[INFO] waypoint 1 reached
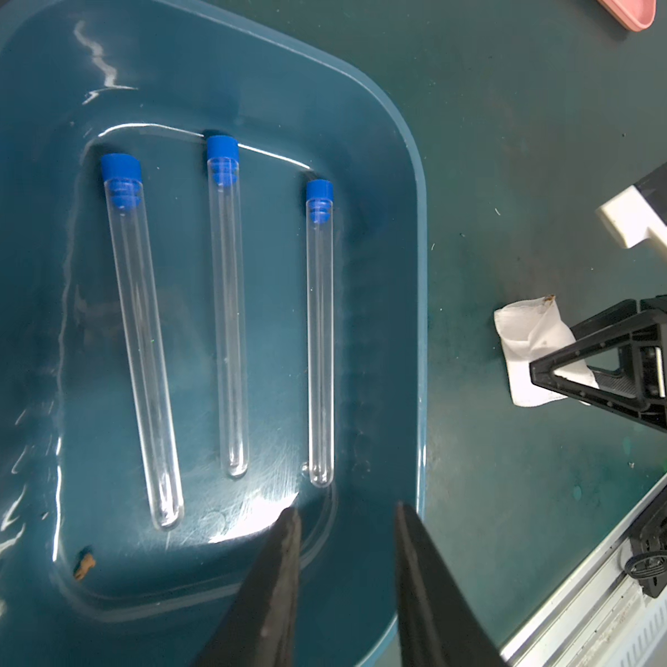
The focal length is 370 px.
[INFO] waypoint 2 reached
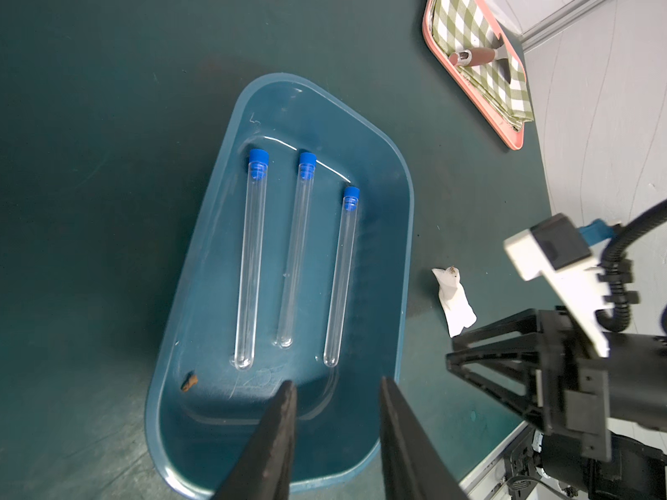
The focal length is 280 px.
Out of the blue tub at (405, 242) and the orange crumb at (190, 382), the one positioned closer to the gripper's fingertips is the orange crumb.
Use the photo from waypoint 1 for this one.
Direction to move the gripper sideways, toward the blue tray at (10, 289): left.
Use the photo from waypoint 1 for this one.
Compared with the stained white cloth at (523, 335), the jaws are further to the left in the image.
